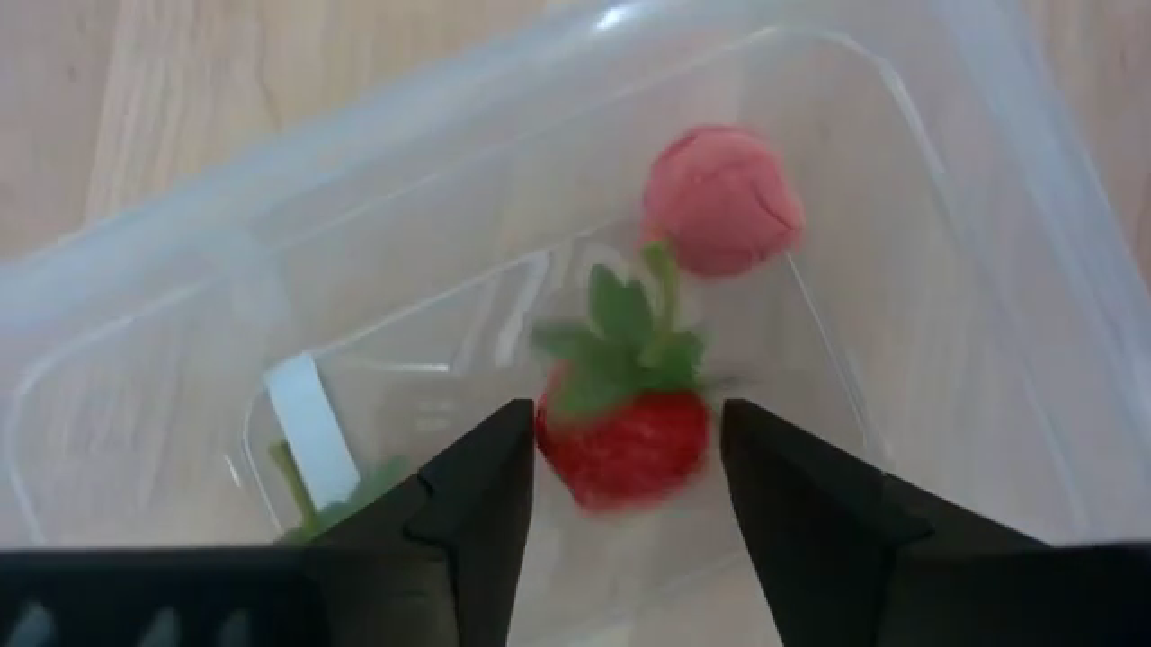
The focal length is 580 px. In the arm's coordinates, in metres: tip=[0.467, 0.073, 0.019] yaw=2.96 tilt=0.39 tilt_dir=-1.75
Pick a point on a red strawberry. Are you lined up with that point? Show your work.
Red strawberry: at (619, 446)
Spot straight below the gripper: (633, 430)
Gap right in the image ≈ -0.003 m
Gap up in the image ≈ -0.003 m
Image right, in the arm's axes = (cos(yaw), sin(yaw)) = (cos(2.96), sin(2.96)) = (-0.984, 0.181)
Image up, in the arm's axes = (-sin(yaw), cos(yaw)) = (-0.181, -0.984)
Move = gap right * image right + gap up * image up = -0.003 * (-0.984, 0.181) + (-0.003) * (-0.181, -0.984) = (0.003, 0.002) m
New position = tip + move = (0.467, 0.073) + (0.003, 0.002) = (0.470, 0.075) m
Length of the move = sqrt(0.003^2 + 0.002^2) = 0.004 m
Lined up (within 0.02 m)? 0.004 < 0.02, so yes
